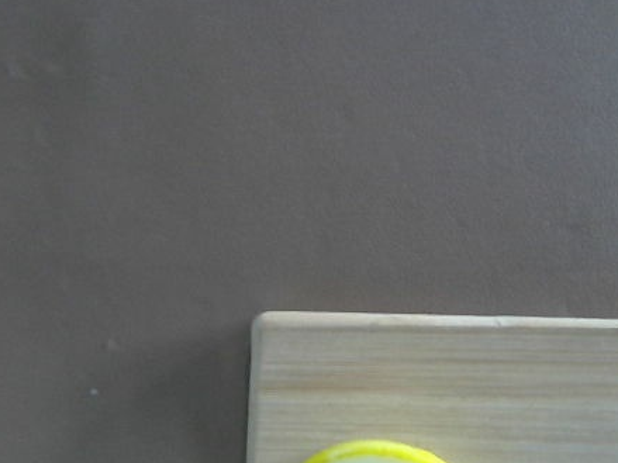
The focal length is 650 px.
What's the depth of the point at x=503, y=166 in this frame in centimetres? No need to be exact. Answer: Approximately 19cm.
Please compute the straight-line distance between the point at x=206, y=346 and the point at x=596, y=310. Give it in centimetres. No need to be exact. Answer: It comes to 11cm.
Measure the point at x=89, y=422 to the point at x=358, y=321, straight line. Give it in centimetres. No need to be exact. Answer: It's about 8cm.
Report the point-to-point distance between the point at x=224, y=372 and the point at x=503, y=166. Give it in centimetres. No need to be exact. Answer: They're about 10cm apart.
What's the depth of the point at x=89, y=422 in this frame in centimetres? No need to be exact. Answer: Somewhere near 19cm.
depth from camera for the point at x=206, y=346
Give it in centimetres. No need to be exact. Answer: Its depth is about 19cm.
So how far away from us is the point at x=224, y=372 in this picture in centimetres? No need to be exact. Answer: 19cm or so.
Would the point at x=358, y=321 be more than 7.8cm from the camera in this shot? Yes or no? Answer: yes
